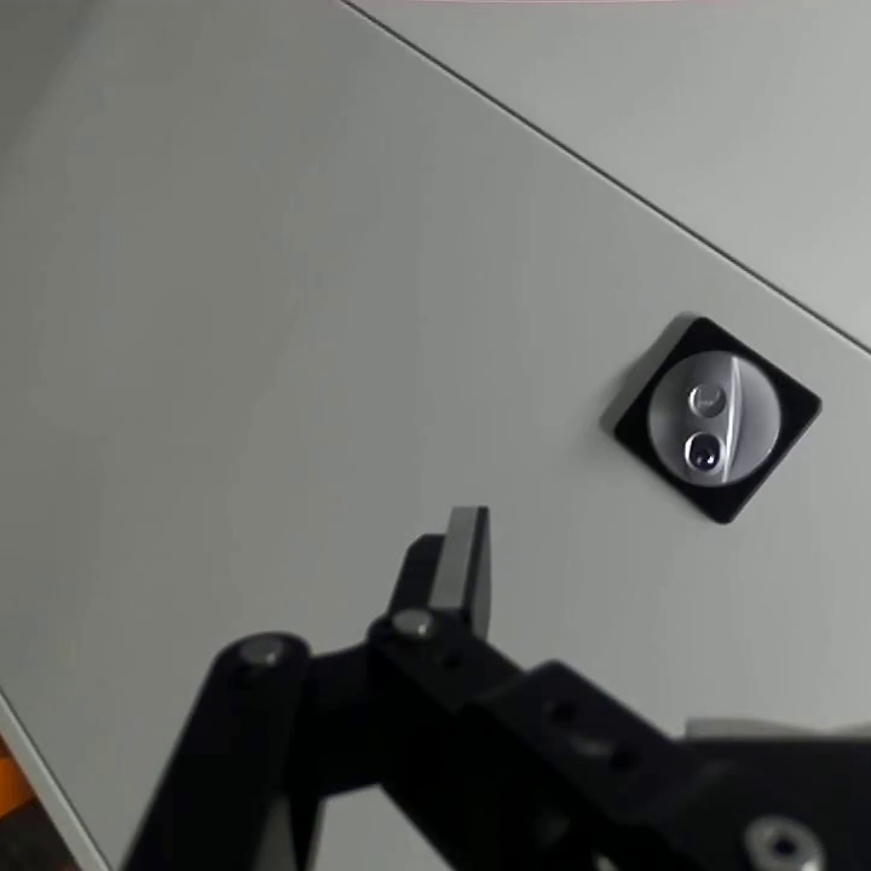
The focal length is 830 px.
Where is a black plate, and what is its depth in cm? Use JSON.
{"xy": [799, 407], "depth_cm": 46.7}
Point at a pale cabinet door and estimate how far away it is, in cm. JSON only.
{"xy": [269, 364], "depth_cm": 62.3}
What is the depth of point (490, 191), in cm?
56.6
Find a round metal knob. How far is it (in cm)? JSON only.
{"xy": [715, 419], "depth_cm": 47.4}
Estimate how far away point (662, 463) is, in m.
0.498
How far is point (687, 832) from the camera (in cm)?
7.2
